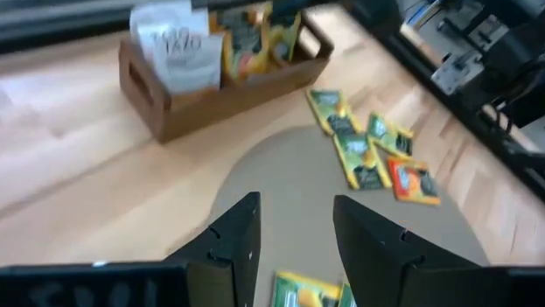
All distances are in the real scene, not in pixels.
the spot at pixel <422, 78> ↔ the spot at pixel <363, 111> distance ... 0.211 m.
the spot at pixel <513, 88> ↔ the spot at pixel <469, 34> distance ... 3.497 m.
the spot at pixel <60, 36> ↔ the spot at pixel <58, 193> distance ... 0.163 m.
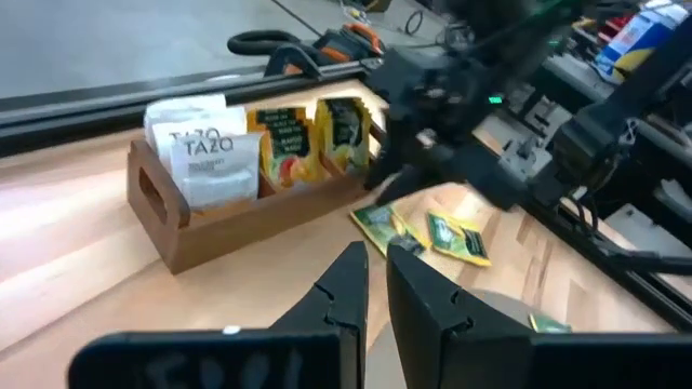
the spot at pixel <521, 228> ↔ the spot at pixel <344, 330> distance ... 0.513 m.
the spot at pixel <56, 354> ↔ the spot at pixel <617, 135> distance ... 0.594 m.
the spot at pixel <195, 171> ↔ the spot at pixel <136, 291> distance ... 0.087 m.
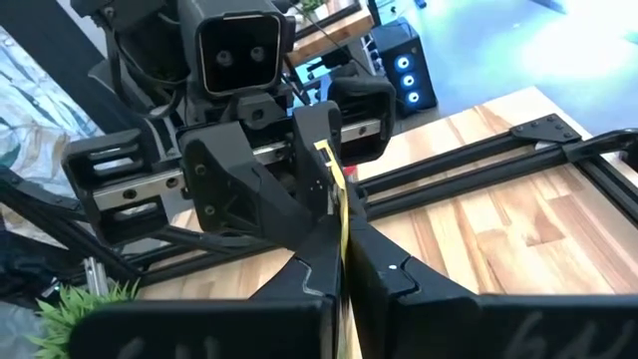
the spot at pixel <100, 270> ↔ the spot at pixel <618, 82> distance ... 2.246 m.
the spot at pixel <200, 29> ↔ the spot at pixel <445, 27> distance ... 3.453 m.
the spot at pixel <159, 198> ↔ the spot at pixel <423, 80> distance ... 2.072 m.
